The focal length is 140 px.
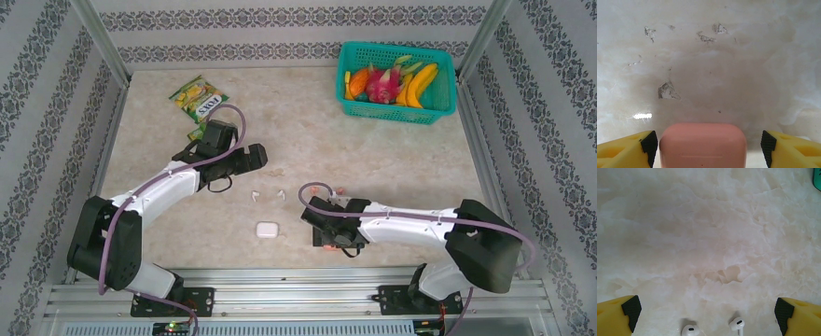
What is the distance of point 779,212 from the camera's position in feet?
0.868

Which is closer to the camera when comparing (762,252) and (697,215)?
(697,215)

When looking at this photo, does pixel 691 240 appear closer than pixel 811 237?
Yes

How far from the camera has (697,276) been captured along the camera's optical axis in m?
0.188

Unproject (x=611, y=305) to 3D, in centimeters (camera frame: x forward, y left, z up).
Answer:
(7.7, 5.3, -3.0)

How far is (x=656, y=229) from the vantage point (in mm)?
171

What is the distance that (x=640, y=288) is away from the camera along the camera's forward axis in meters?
0.160

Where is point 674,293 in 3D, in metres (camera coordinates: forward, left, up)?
(0.174, 0.041, -0.051)

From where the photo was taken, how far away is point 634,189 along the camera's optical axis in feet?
0.539

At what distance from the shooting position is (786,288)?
0.844ft

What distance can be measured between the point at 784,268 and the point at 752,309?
0.341 feet

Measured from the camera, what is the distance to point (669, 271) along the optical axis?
174 mm

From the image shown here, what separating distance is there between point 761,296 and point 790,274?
0.084 m

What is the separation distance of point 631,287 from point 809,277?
330mm

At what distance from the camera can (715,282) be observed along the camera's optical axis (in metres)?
0.199

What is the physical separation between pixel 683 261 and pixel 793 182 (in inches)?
11.32

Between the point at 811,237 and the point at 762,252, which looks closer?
the point at 762,252

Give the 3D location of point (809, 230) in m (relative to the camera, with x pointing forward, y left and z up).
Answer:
(0.299, -0.226, 0.049)

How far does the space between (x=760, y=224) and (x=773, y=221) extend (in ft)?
0.108

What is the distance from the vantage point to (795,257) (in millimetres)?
273

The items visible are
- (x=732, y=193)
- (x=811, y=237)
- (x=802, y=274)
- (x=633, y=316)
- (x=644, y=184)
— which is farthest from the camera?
(x=811, y=237)

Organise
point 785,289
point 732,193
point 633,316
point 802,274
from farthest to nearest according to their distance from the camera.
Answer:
point 802,274, point 785,289, point 732,193, point 633,316

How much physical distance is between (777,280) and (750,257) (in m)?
0.073
